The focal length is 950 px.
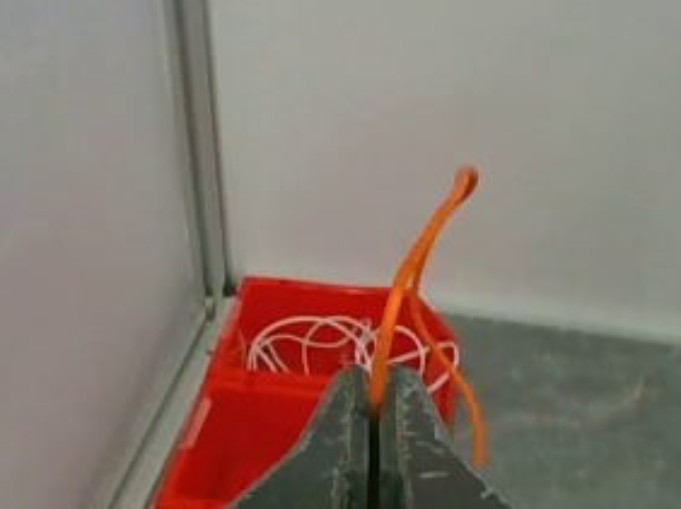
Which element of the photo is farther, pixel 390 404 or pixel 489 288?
pixel 489 288

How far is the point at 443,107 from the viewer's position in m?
0.780

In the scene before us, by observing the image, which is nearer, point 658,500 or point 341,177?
point 658,500

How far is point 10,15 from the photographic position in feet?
1.792

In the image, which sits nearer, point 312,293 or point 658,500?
point 658,500

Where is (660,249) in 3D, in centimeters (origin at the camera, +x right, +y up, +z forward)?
(27.8, 0.4, 80.8)

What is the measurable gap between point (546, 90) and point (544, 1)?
0.073 meters

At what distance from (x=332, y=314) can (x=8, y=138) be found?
0.308 m

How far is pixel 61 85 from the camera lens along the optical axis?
612mm

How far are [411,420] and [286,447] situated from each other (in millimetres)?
599

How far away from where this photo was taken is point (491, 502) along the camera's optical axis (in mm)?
91

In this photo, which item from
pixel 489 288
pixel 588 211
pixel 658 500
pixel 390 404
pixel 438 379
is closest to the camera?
pixel 390 404

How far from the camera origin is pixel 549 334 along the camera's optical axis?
32.87 inches

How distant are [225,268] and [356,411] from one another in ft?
2.626

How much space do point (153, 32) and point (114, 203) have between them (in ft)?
0.455

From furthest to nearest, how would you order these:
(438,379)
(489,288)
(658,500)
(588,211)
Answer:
(489,288) → (588,211) → (438,379) → (658,500)

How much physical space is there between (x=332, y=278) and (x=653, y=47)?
36.5 cm

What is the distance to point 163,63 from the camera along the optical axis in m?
0.770

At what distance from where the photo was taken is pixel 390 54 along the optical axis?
2.512ft

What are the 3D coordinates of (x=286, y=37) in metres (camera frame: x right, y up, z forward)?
(-0.043, 0.177, 0.778)

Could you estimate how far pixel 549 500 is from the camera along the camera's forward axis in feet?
2.245

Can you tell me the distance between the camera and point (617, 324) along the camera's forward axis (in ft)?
2.768

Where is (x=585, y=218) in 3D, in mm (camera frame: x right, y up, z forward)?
(212, 31, 807)
